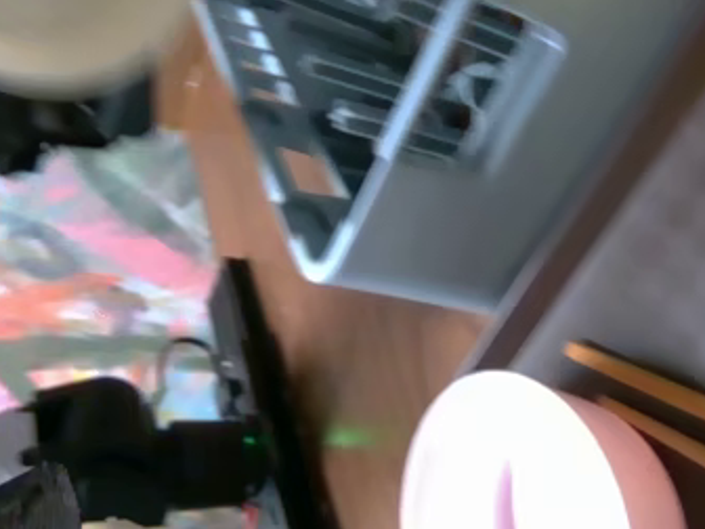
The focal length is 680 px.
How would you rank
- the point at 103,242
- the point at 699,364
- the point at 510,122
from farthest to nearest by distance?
the point at 103,242
the point at 510,122
the point at 699,364

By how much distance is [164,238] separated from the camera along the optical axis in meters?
1.078

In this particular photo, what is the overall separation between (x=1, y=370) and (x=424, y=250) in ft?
3.490

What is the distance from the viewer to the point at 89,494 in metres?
0.422

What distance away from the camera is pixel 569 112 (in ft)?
0.819

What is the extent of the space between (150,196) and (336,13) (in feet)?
2.194

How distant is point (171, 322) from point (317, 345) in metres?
0.737

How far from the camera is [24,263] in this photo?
103.8cm

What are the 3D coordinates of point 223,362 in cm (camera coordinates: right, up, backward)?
(-10.8, -8.3, -58.7)

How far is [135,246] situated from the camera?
3.512ft

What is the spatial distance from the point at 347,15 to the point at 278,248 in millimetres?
218

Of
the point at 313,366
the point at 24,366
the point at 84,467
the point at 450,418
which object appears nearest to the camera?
the point at 450,418

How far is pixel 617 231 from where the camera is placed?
0.872 ft

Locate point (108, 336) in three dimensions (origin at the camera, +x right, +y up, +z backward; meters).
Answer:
(-0.402, -0.121, -1.158)

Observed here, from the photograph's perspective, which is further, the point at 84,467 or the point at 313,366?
the point at 313,366

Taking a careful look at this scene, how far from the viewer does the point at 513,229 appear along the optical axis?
0.282 m

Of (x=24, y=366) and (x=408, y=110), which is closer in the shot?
(x=408, y=110)

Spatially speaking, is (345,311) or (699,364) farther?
(345,311)

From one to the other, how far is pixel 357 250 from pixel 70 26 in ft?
0.425

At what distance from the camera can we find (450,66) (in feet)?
0.744

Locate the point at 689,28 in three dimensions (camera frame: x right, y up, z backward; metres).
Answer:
(0.121, 0.085, -0.236)

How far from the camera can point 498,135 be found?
0.253m

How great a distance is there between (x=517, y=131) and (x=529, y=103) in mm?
11
